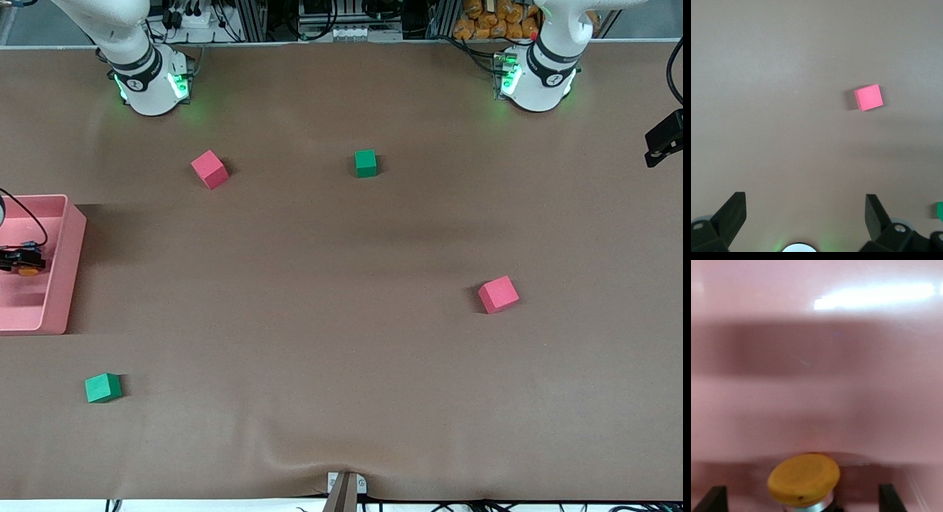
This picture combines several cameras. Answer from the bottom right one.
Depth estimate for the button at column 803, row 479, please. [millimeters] It's about 151 mm away.
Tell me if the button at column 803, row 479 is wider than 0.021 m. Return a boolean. True
